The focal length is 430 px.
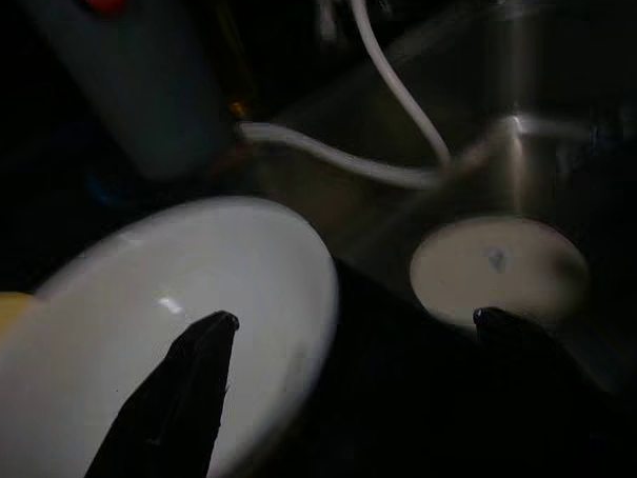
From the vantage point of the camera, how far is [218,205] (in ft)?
0.646

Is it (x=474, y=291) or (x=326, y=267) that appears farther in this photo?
(x=474, y=291)

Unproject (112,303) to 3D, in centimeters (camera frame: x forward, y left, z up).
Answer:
(19.4, 9.4, -2.9)

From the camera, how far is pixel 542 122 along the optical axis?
22.90 inches

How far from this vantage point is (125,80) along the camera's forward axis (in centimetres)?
33.6

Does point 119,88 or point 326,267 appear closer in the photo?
point 326,267

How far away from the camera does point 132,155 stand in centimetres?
38.5

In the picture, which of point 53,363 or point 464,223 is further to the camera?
point 464,223

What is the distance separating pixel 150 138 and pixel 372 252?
0.284m

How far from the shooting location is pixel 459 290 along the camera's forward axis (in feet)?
1.493

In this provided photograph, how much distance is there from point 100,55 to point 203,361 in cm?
32.0

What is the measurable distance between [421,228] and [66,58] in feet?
1.345

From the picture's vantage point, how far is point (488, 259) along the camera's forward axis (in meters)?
0.472

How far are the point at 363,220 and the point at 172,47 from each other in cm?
28.9

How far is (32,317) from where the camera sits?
18.2cm

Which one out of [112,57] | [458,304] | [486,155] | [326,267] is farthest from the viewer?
[486,155]

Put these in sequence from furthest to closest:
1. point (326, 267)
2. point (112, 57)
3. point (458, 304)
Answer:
1. point (458, 304)
2. point (112, 57)
3. point (326, 267)

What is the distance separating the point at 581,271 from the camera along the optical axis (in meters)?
0.429

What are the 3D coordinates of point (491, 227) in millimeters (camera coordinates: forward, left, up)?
(501, -204, 13)

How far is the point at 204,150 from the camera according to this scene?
1.286 ft

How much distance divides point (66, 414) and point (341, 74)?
1.405 feet

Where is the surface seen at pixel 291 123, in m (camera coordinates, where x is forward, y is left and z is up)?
(0.459, 0.029, 0.124)

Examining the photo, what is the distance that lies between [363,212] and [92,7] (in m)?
0.341
